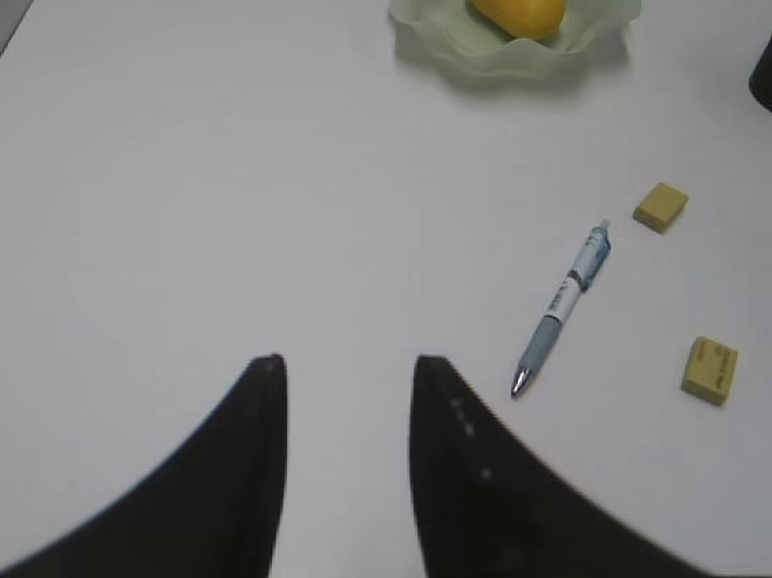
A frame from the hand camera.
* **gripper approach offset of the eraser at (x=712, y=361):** 23 cm
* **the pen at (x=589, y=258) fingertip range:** 35 cm
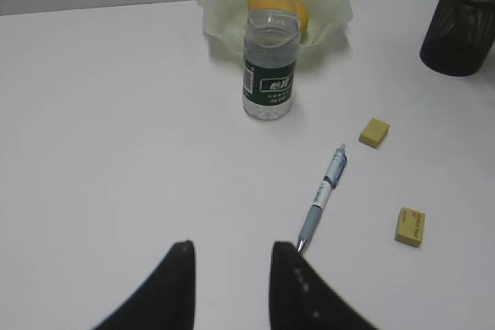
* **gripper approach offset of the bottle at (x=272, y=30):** 34 cm
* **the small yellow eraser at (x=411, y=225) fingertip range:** 32 cm
